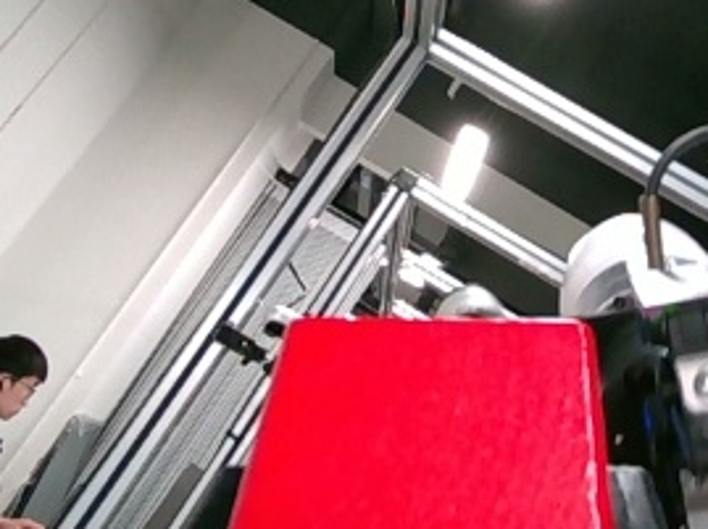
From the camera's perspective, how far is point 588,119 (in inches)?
52.80

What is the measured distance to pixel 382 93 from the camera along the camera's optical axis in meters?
1.316

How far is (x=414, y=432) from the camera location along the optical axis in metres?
0.139

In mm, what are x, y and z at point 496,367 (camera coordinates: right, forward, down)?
(21, 147, 14)

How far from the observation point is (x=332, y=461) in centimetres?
13.5

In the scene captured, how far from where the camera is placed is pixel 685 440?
0.384 metres

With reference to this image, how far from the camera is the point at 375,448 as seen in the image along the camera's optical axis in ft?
0.450

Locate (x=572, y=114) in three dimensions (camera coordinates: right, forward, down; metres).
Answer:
(0.296, 1.347, -0.202)

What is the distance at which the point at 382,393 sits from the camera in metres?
0.145

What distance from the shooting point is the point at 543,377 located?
14.5 centimetres

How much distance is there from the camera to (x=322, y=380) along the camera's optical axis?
147 millimetres
